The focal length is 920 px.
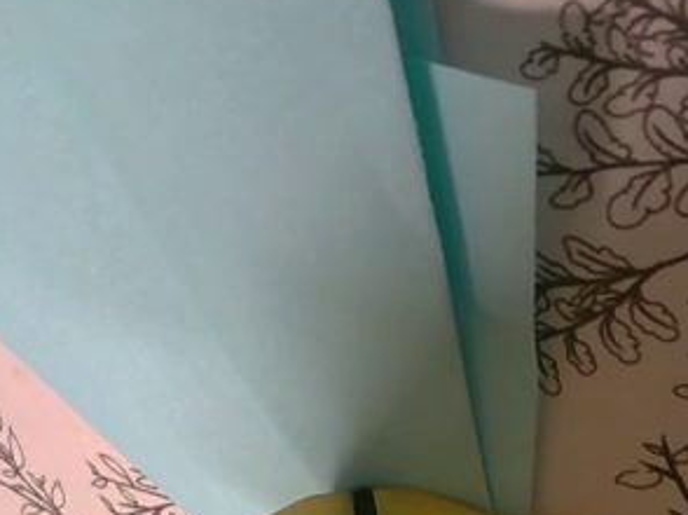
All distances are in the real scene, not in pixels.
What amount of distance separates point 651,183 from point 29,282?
69 mm

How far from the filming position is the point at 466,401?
0.081 meters

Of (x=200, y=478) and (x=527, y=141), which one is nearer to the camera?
(x=527, y=141)

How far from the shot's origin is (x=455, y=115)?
0.069m

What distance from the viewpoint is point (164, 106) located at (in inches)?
3.18

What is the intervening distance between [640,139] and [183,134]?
3.9 cm

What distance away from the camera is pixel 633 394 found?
75mm

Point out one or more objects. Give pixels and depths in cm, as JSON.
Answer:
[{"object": "paper", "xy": [73, 52], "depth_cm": 8.4}]

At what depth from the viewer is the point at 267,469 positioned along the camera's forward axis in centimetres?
9.7

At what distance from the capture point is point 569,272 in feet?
0.239

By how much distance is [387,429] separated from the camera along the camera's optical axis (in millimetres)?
86

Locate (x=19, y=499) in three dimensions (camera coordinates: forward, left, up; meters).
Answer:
(0.126, 0.044, -0.032)

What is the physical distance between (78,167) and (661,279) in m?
0.056

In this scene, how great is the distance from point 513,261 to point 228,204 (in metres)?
0.026

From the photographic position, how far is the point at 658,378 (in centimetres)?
7.3

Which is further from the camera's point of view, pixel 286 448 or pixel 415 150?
pixel 286 448

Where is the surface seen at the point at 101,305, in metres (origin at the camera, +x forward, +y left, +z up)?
(0.098, 0.026, -0.005)
